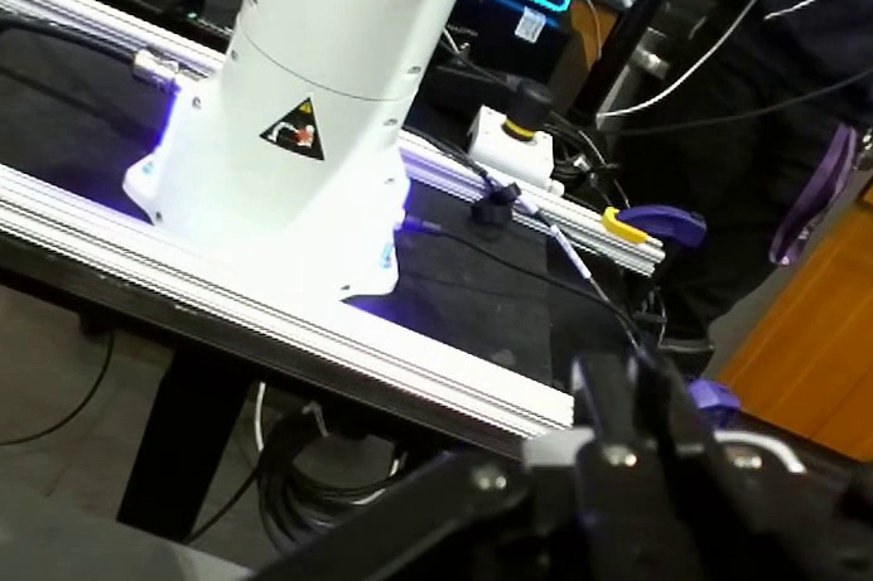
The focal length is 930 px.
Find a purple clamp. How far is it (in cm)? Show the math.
Pixel: (669, 223)
Opposite edges: (624, 210), (706, 236)
Span in pixels = √((706 − 624)² + (236 − 210)²) = 86 px
Actual span ≈ 7.3 cm
Distance from the camera = focal length × actual span / span in pixels = 930 × 7.3 / 86 = 78.9 cm
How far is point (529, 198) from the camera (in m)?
0.775
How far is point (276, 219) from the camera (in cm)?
53.9
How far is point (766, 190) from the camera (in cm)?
163.1
